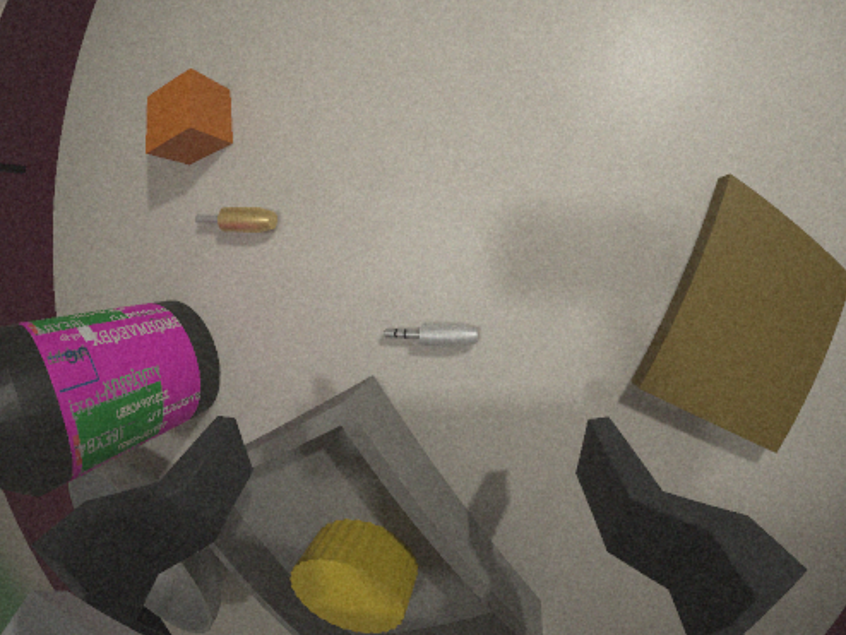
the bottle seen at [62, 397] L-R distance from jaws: Left: 11 centimeters
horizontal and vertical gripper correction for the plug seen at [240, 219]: Left: 7 centimeters, then up: 6 centimeters
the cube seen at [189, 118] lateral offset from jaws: Left: 9 centimeters
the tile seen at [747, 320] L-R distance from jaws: Right: 13 centimeters
